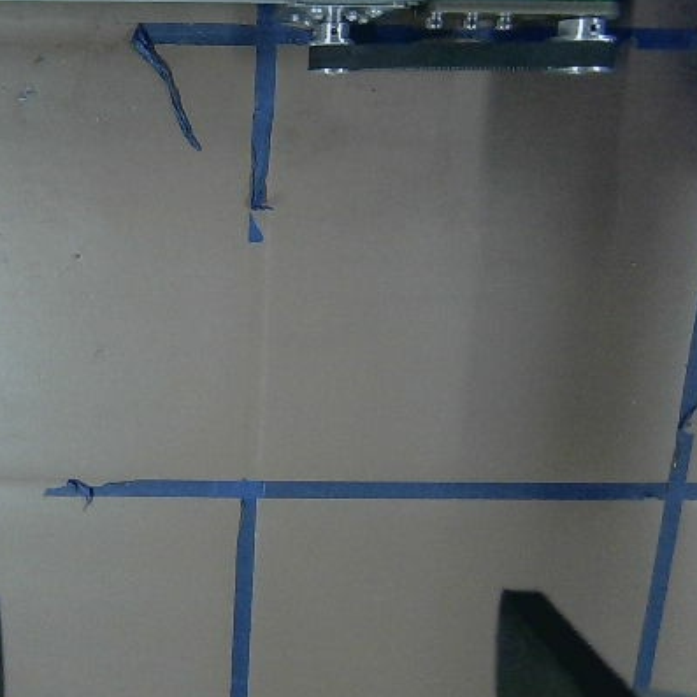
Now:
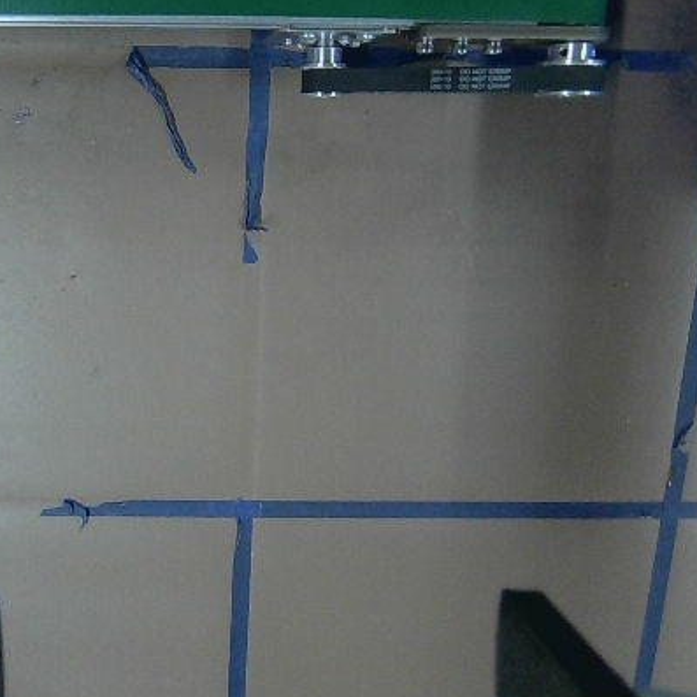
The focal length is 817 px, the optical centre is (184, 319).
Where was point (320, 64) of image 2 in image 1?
[327, 40]
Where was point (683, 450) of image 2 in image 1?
[689, 431]
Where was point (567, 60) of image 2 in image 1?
[578, 36]
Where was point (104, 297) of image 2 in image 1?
[108, 277]
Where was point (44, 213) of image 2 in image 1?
[48, 191]
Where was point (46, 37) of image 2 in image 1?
[50, 13]
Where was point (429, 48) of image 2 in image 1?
[438, 23]
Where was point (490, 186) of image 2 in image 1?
[497, 166]
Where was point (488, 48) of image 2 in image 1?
[498, 23]
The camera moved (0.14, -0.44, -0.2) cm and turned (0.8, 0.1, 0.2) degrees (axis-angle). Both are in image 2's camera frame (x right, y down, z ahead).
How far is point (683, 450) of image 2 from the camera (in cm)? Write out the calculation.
Same point in image 1: (689, 431)
Lens distortion: small
Corrected for the turn = (689, 431) rotated by (-0.8, -0.1, -0.2) degrees = (688, 441)
Disparity in y = 441 − 450 = -9 px, too small to triangulate
Depth ≈ 44.5 cm
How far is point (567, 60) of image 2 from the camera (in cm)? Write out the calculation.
Same point in image 1: (578, 36)
Lens distortion: small
Corrected for the turn = (578, 36) rotated by (-0.8, -0.1, -0.2) degrees = (573, 48)
Disparity in y = 48 − 60 = -12 px
Pixels from centre = 48 − 319 = -271 px
Depth = (focal length × move down − pixels from centre × move ahead) / disparity = (817 × (-0.44) − (-271) × (-0.2)) / (-12) = (-359.48 − 54.2) / (-12) = -413.68 / (-12) = 34.5 cm
